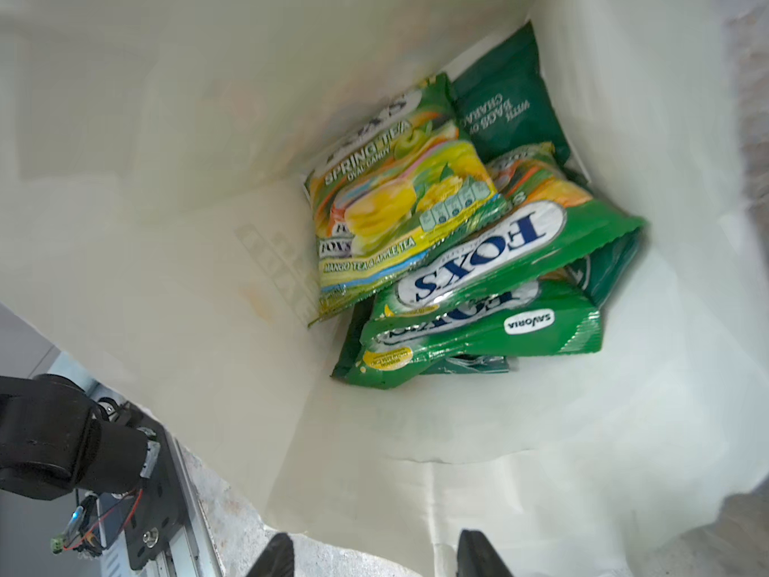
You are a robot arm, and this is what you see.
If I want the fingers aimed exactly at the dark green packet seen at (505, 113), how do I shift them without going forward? Slide 0.096 meters right and 0.098 meters up.
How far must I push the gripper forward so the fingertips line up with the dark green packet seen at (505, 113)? 0.246 meters more.
